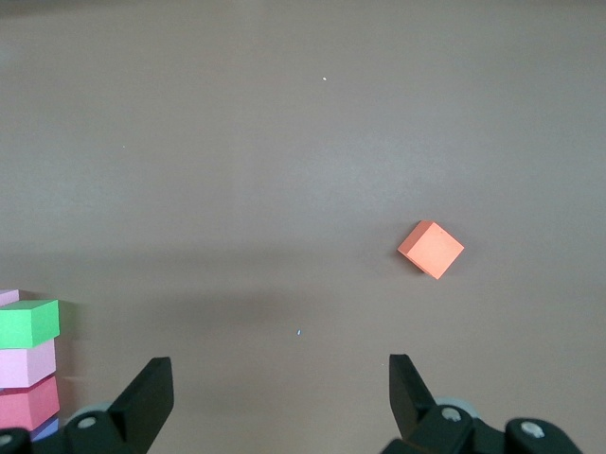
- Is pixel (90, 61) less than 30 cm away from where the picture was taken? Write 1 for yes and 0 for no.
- 0
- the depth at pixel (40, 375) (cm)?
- 56.8 cm
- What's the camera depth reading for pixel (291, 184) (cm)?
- 58.2 cm
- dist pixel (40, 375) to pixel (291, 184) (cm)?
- 49.3 cm
